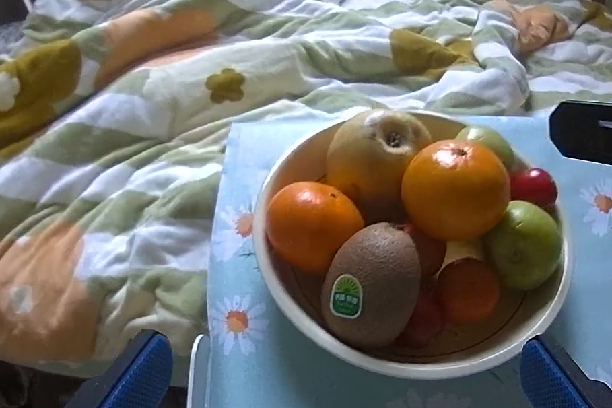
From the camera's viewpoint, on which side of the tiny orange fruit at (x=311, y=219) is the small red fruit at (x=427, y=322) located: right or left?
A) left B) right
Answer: B) right
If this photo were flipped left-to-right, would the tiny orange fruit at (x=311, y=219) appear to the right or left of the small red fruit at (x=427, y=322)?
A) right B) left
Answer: A) right
